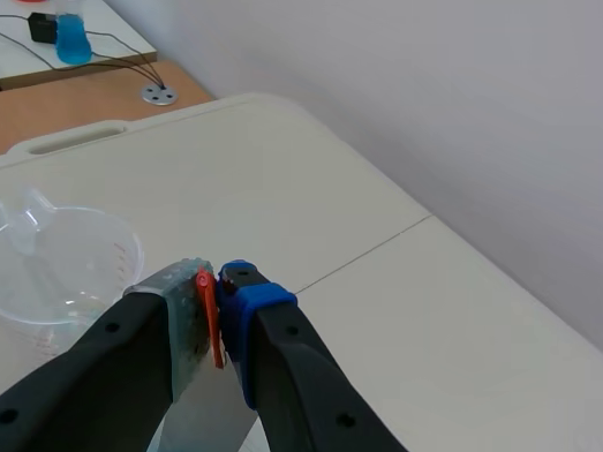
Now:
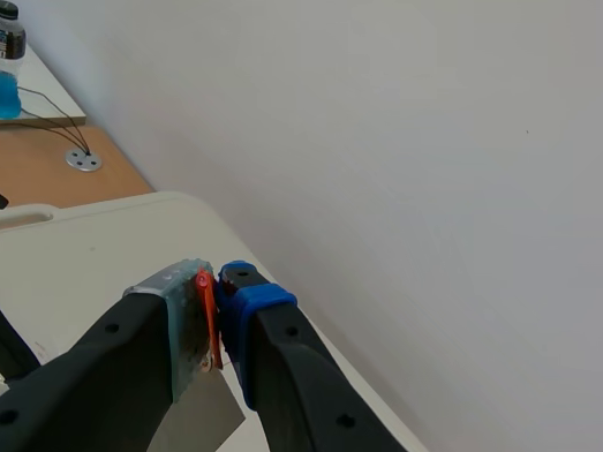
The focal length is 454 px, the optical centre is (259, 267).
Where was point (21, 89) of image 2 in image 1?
[89, 33]
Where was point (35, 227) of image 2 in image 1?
[107, 141]
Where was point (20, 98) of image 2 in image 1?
[89, 41]
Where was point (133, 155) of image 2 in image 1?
[208, 81]
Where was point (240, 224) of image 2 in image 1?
[333, 132]
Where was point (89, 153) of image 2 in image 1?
[164, 87]
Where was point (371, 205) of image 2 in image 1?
[499, 68]
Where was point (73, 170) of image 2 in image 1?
[149, 105]
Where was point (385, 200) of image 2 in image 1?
[519, 55]
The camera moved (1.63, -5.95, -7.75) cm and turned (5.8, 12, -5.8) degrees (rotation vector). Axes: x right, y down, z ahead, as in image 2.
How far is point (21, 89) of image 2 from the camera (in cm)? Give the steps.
Same point in image 1: (89, 33)
Lens distortion: small
With the camera's turn undone = (89, 33) rotated by (-5.8, -12, 5.8) degrees = (7, 47)
Parallax in y = 47 - 89 = -42 px
Pixels from centre = 47 - 267 = -220 px
Depth = (focal length * move down - pixels from centre * move ahead) / parallax = (454 * (-5.95) - (-220) * (-7.75)) / (-42) = (-2701.3 - 1705) / (-42) = -4406.3 / (-42) = 104.9 cm
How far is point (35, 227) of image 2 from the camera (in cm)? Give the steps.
Same point in image 1: (107, 141)
Lens distortion: small
With the camera's turn undone = (107, 141) rotated by (-5.8, -12, 5.8) degrees = (10, 159)
Parallax in y = 159 - 227 = -68 px
Pixels from centre = 159 - 267 = -108 px
Depth = (focal length * move down - pixels from centre * move ahead) / parallax = (454 * (-5.95) - (-108) * (-7.75)) / (-68) = (-2701.3 - 837) / (-68) = -3538.3 / (-68) = 52.0 cm
